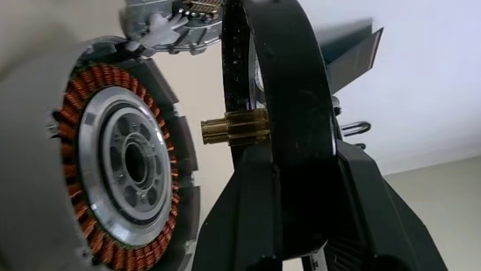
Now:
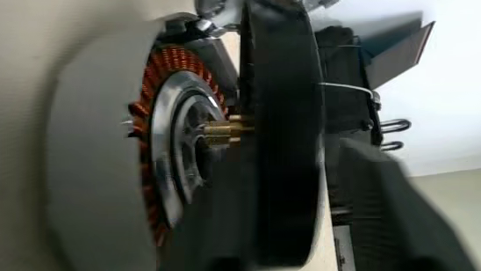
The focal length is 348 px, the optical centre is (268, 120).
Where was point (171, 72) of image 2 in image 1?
[101, 87]
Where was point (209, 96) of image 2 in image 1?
[142, 109]
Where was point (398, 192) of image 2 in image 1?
on the gripper
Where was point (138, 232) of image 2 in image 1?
[65, 221]
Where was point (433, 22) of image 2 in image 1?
[382, 28]
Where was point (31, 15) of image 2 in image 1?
out of view
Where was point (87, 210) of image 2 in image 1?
[20, 206]
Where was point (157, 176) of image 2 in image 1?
[84, 176]
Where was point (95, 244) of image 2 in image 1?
[28, 234]
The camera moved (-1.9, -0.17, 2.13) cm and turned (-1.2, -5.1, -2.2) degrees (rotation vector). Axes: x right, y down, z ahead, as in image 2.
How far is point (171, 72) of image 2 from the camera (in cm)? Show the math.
Same point in image 1: (101, 87)
Lens distortion: small
With the camera's turn undone = (101, 87) rotated by (1.2, 5.1, 2.2) degrees = (139, 75)
Shift in x = 139 - 171 = -32 px
Pixels from centre = 139 - 268 = -129 px
Depth = (focal length × move right - pixels from centre × move ahead) / shift = (348 × (-1.9) - (-129) × 2.13) / (-32) = (-661.2 - (-274.77)) / (-32) = -386.43 / (-32) = 12.1 cm
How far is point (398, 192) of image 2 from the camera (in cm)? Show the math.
Same point in image 1: it moves with the camera, so can't triangulate
Estimated depth ≈ 6.8 cm
